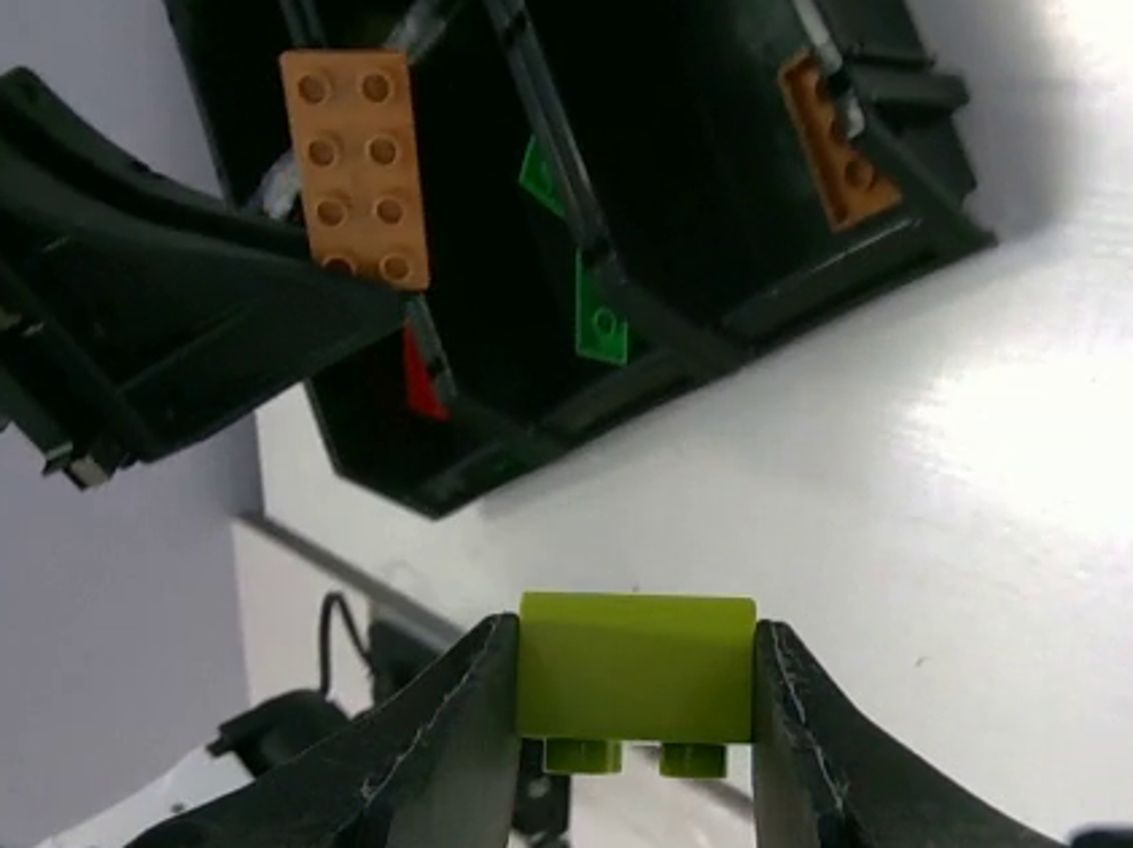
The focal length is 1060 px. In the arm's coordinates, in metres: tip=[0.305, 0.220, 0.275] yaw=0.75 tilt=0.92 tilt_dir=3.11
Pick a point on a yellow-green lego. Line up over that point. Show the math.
Yellow-green lego: at (614, 666)
Going straight down, the gripper lands at: (636, 643)
Offset right in the image ≈ 0.006 m (measured in the arm's xy plane; from this camera angle, the point appears left of the landing spot)
Offset up in the image ≈ 0.002 m
Image right, in the arm's axes = (cos(yaw), sin(yaw)) = (cos(0.75), sin(0.75)) = (0.732, 0.682)
Image up, in the arm's axes = (-sin(yaw), cos(yaw)) = (-0.682, 0.732)
Move = offset right × image right + offset up × image up = 0.006 × (0.732, 0.682) + 0.002 × (-0.682, 0.732) = (0.003, 0.006) m
New position = tip + move = (0.305, 0.220) + (0.003, 0.006) = (0.308, 0.226) m
Length of the move = √(0.003² + 0.006²) = 0.007 m
Lined up to begin with (within 0.02 m)? 0.007 < 0.02, so yes
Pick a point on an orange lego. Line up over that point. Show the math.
Orange lego: at (345, 98)
Going straight down, the gripper lands at: (636, 643)
Offset right in the image ≈ -0.168 m
Offset up in the image ≈ 0.088 m
Image right, in the arm's axes = (cos(yaw), sin(yaw)) = (cos(0.75), sin(0.75)) = (0.732, 0.682)
Image up, in the arm's axes = (-sin(yaw), cos(yaw)) = (-0.682, 0.732)
Move = offset right × image right + offset up × image up = -0.168 × (0.732, 0.682) + 0.088 × (-0.682, 0.732) = (-0.183, -0.050) m
New position = tip + move = (0.305, 0.220) + (-0.183, -0.050) = (0.122, 0.170) m
Length of the move = √((-0.183)² + (-0.050)²) = 0.190 m
Lined up to begin with (within 0.02 m)? 0.190 ≥ 0.02, so no
